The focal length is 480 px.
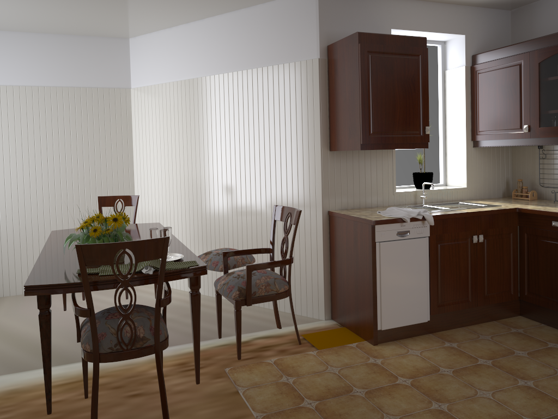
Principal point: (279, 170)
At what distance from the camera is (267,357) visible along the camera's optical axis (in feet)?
9.77

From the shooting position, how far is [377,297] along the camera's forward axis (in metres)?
3.10

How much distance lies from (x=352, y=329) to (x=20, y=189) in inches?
129

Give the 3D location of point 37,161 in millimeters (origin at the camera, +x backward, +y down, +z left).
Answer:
(-4551, -86, 2278)

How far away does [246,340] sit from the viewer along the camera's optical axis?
326cm

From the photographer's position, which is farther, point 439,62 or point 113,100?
point 113,100

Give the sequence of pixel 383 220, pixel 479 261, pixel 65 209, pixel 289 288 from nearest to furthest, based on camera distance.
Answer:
1. pixel 289 288
2. pixel 383 220
3. pixel 479 261
4. pixel 65 209

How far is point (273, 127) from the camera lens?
12.5 feet

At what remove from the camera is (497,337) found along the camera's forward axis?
3165 millimetres

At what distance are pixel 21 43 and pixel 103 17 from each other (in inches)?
39.4

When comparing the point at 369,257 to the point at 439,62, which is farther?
the point at 439,62

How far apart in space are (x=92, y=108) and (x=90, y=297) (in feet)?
10.8

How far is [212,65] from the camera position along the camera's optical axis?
13.7ft

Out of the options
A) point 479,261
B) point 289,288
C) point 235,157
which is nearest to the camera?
point 289,288

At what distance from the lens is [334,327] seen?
11.4 ft

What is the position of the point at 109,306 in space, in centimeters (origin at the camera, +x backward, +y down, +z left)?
(-410, 115, 144)

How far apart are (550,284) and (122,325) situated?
286cm

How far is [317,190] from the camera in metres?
3.59

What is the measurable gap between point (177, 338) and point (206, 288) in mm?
1005

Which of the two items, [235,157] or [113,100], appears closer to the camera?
[235,157]

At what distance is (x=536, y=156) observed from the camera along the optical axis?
4032 millimetres

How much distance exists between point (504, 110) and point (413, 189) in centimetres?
93

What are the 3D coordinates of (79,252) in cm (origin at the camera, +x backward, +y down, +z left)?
(-175, 30, 72)
